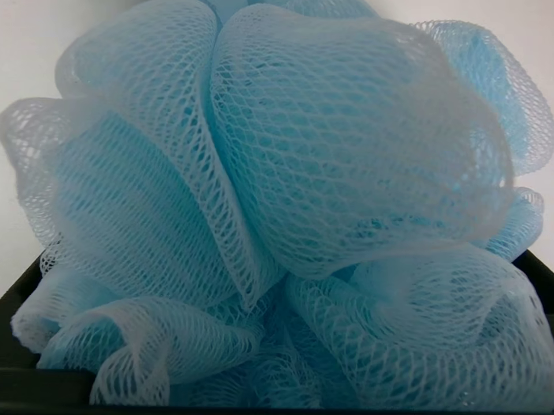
The pouf at [336, 143] lies at roughly 6 cm from the camera.
Between point [159, 230] and point [515, 44], the one that lies farther from the camera is point [515, 44].
The actual distance between the pouf at [336, 143] and point [159, 230] is close to 3 cm.
The distance between the lens and point [426, 368] is 6 cm.
Taking depth into account, point [116, 211] and point [515, 44] are 17 cm apart.
The distance between the lens and point [519, 25] is 16 cm.
Along the camera's viewing axis, point [101, 247] is 6 cm out.
